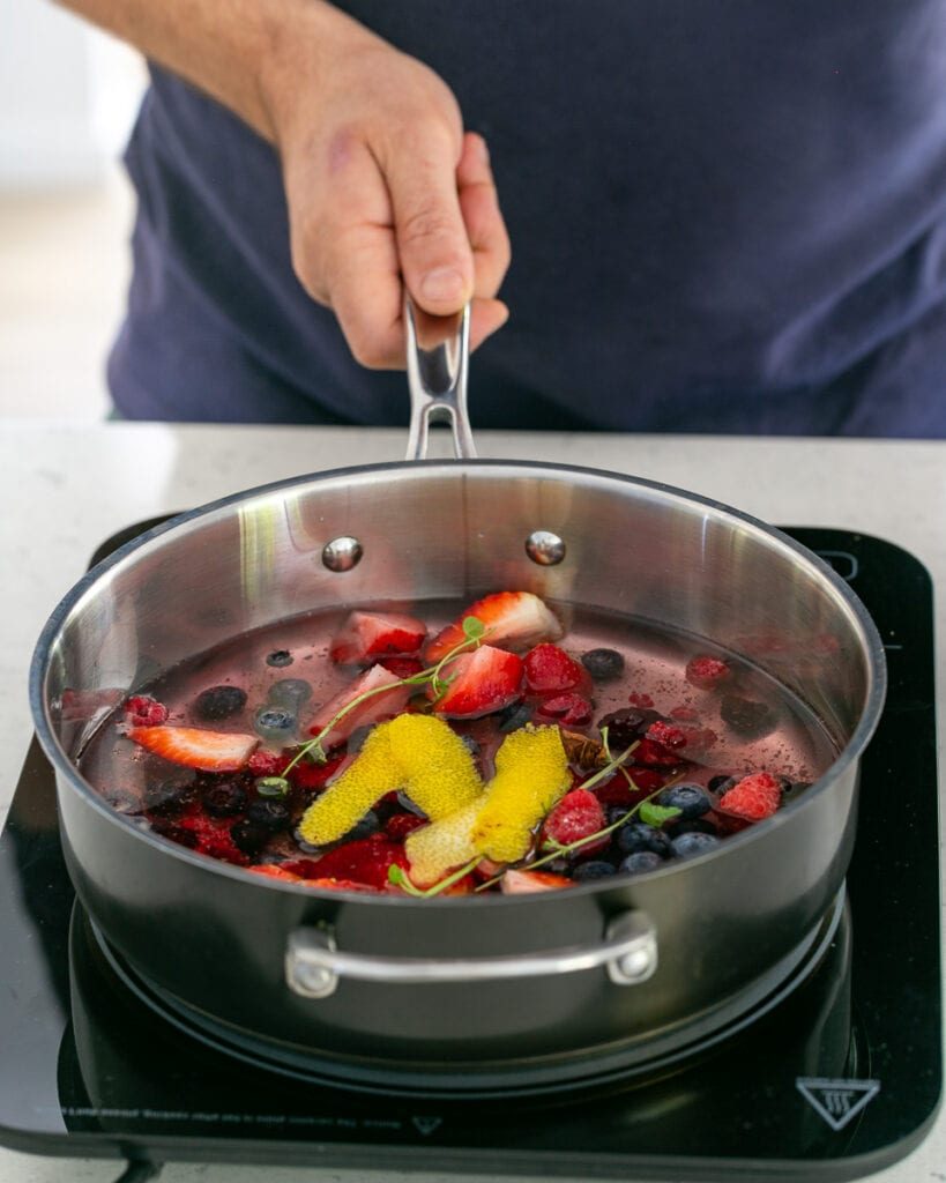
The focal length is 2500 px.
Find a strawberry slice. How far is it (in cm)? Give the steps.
Location: (500, 624)
Opposite edges: (427, 646), (551, 612)
Size in the image = sqrt((551 - 427)^2 + (646 - 612)^2) = 129 px
True size ≈ 4.3 cm
Depth = focal length * true size / size in the image = 2500 * 4.3 / 129 = 83.3 cm
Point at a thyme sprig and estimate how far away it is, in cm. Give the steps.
Location: (604, 830)
Opposite edges: (479, 891), (685, 771)
Size in the image = sqrt((685 - 479)^2 + (891 - 771)^2) = 238 px
True size ≈ 6.7 cm
Depth = focal length * true size / size in the image = 2500 * 6.7 / 238 = 70.4 cm
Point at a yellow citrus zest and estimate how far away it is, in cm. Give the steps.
Location: (394, 769)
Opposite edges: (299, 824), (464, 745)
Size in the image = sqrt((464 - 299)^2 + (824 - 745)^2) = 183 px
True size ≈ 5.4 cm
Depth = focal length * true size / size in the image = 2500 * 5.4 / 183 = 73.8 cm
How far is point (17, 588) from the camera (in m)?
0.91
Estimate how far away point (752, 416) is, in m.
1.09
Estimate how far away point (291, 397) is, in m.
1.13
